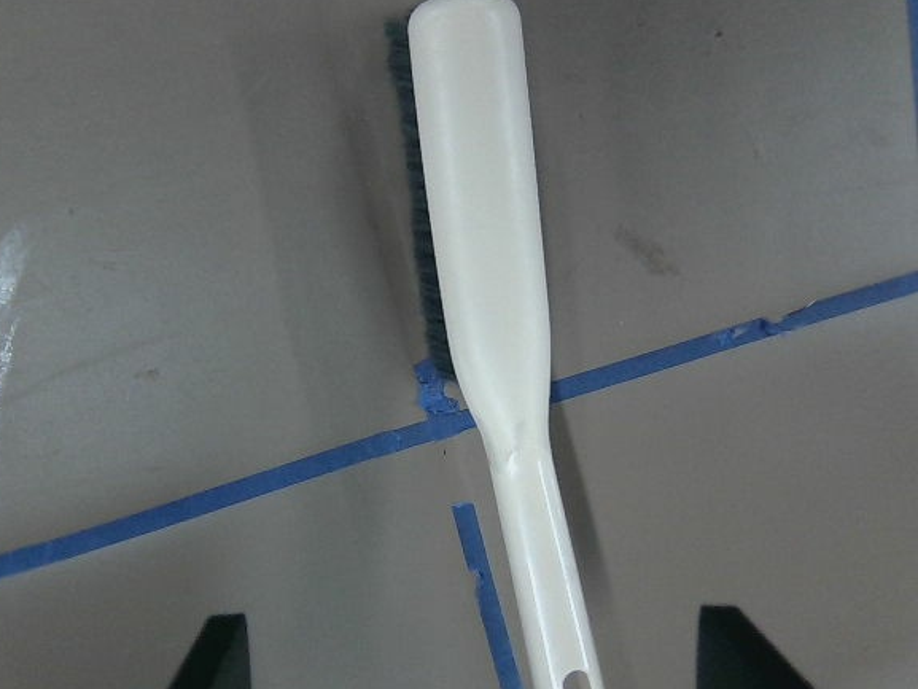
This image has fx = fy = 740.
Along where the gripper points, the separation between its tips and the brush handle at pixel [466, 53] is 9.0 cm.
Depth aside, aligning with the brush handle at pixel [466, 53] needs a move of 0.5 cm to the right and 14.5 cm up.
